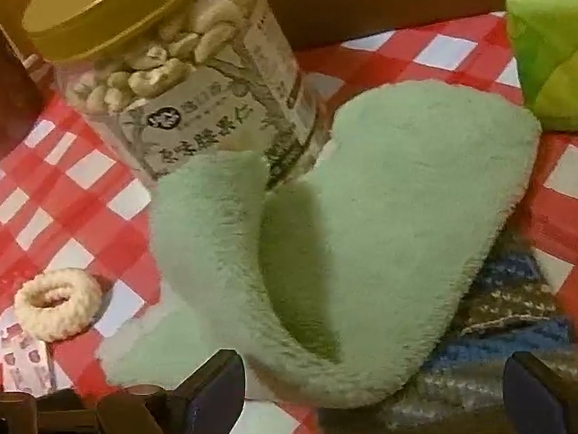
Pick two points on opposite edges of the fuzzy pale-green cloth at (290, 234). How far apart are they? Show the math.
Real size ≈ 10.7 cm
Endpoints: (154, 188), (464, 293)
Size in pixels = √((464 − 154)² + (293 − 188)²) = 327 px
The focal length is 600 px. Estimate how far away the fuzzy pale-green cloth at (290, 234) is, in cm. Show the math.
Distance from the camera = focal length × real size ÷ size in pixels = 600 × 10.7 ÷ 327 = 19.6 cm
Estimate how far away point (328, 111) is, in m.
0.32
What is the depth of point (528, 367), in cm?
11.6
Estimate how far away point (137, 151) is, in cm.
23.9
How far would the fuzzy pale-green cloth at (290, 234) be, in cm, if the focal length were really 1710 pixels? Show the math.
Distance from the camera = focal length × real size ÷ size in pixels = 1710 × 10.7 ÷ 327 = 56.0 cm
